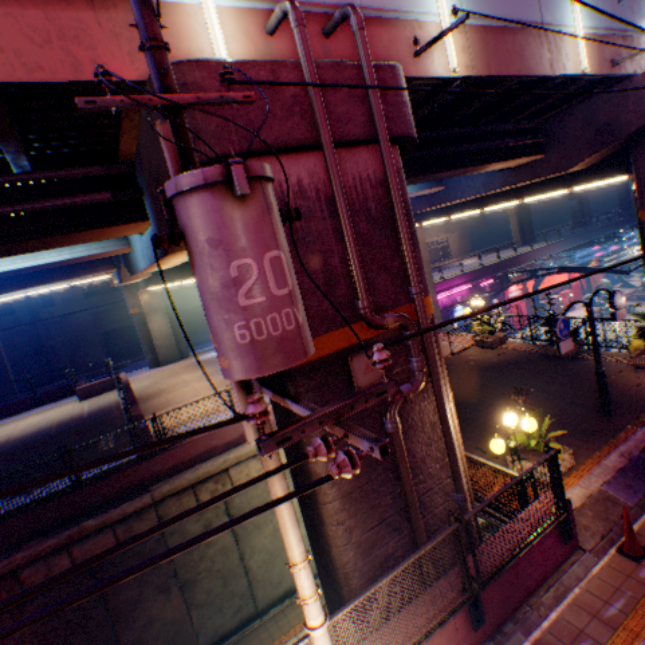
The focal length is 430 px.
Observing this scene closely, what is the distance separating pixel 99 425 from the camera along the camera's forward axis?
2347 cm

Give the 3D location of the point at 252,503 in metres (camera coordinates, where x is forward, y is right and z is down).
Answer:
(16.17, -2.42, 6.45)

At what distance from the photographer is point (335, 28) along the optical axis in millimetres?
7088

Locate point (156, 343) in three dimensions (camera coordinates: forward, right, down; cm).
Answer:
(3477, -1275, 153)

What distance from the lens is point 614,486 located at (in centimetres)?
874

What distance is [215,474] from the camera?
15.5 m

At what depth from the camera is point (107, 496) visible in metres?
14.3

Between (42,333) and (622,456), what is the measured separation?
47583mm

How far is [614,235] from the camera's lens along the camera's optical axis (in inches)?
1485

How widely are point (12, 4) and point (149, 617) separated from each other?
16.4 metres

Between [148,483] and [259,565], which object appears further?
[259,565]

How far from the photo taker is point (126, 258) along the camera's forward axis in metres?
17.3

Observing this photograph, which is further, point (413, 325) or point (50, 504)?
point (50, 504)

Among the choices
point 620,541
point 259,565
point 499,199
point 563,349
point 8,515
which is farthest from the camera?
point 499,199

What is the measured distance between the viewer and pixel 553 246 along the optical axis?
1672 inches

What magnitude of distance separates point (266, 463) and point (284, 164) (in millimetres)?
4228

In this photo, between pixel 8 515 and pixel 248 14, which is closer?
pixel 248 14

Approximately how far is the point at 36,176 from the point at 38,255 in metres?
5.90

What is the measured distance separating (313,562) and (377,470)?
12.0 metres

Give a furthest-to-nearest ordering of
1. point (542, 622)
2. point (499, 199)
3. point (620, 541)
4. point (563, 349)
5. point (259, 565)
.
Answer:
point (499, 199) → point (259, 565) → point (563, 349) → point (620, 541) → point (542, 622)

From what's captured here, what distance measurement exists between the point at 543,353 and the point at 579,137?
809 cm

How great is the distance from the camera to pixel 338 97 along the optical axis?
6.65 meters

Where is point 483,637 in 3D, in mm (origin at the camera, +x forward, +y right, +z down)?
(6687, 2490, 4793)
